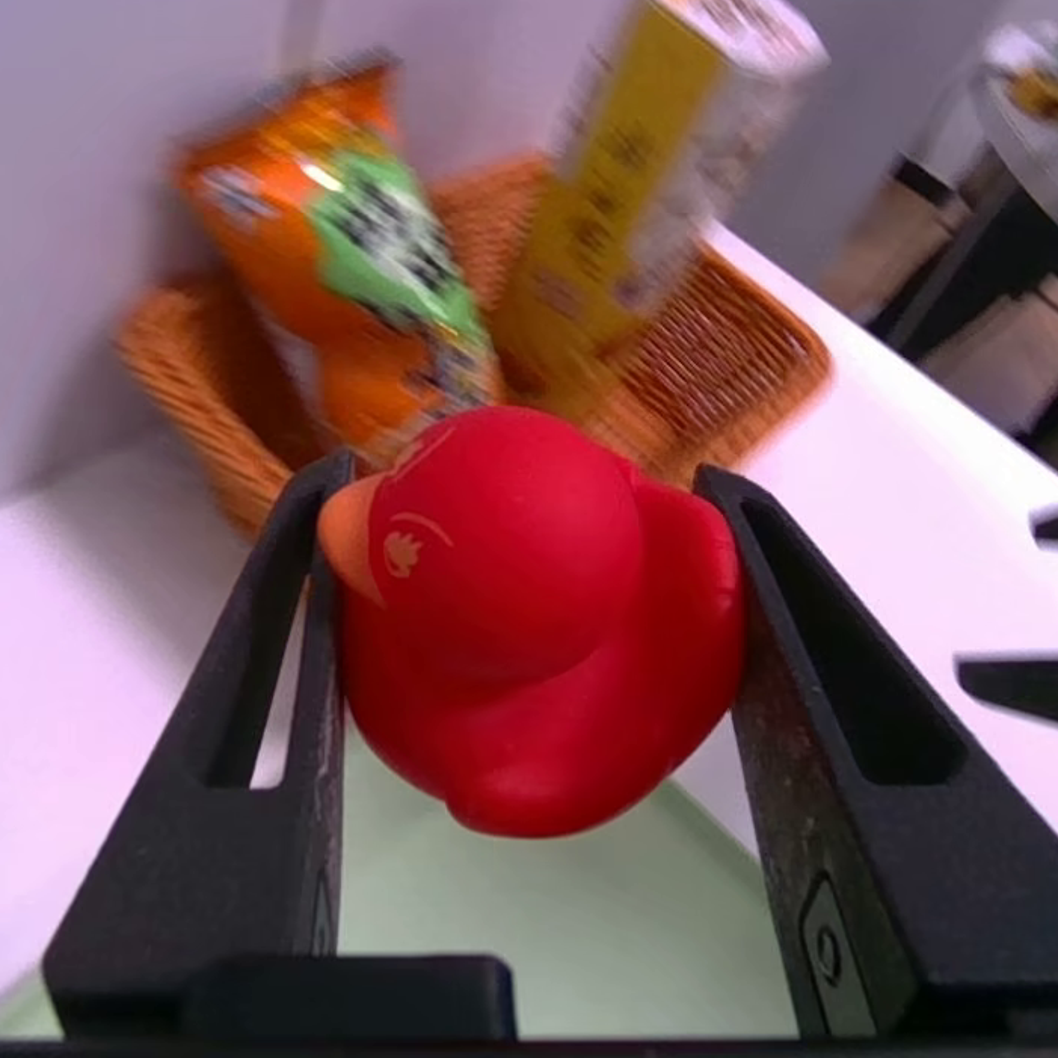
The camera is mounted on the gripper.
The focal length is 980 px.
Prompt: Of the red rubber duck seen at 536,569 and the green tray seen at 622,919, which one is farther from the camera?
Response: the green tray

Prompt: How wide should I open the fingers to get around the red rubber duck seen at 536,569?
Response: 5 cm

